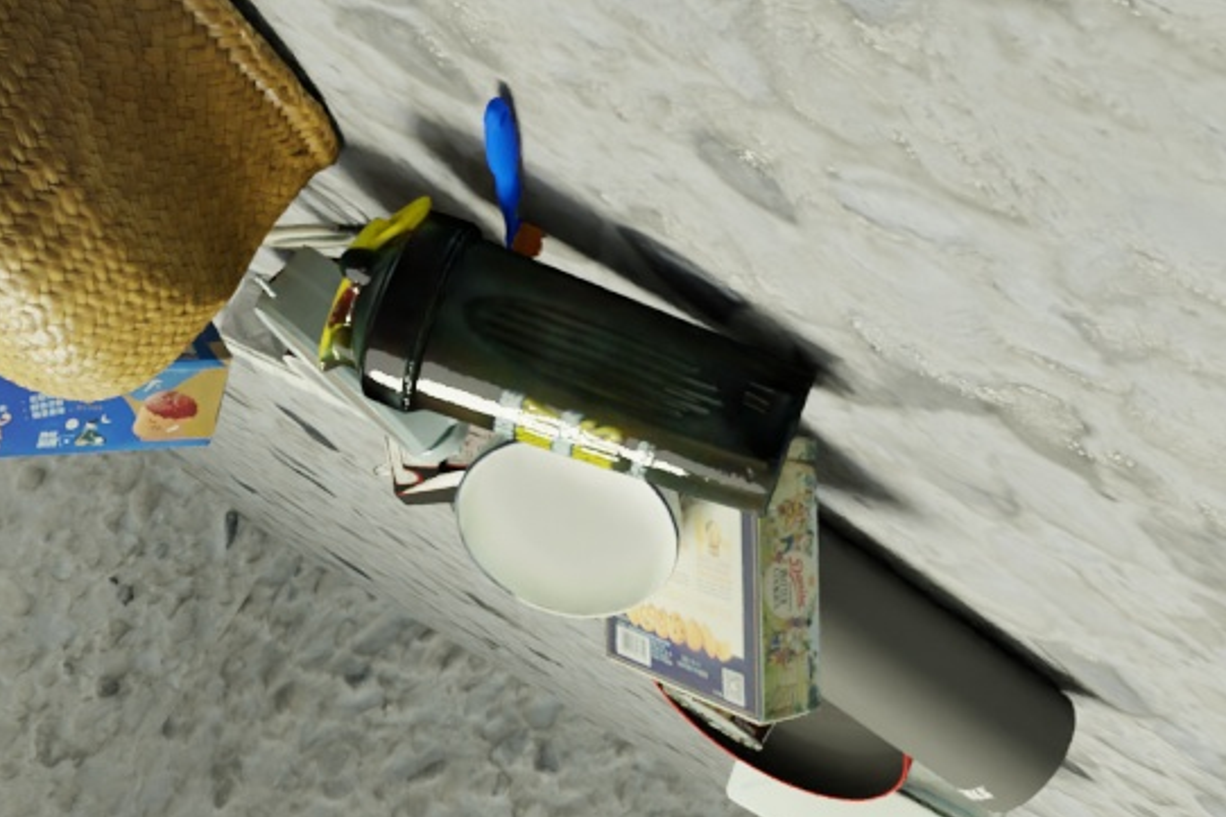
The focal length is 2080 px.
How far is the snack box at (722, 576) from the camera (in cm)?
109.7
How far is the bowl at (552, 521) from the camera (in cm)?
108.4
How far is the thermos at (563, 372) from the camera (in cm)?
95.5
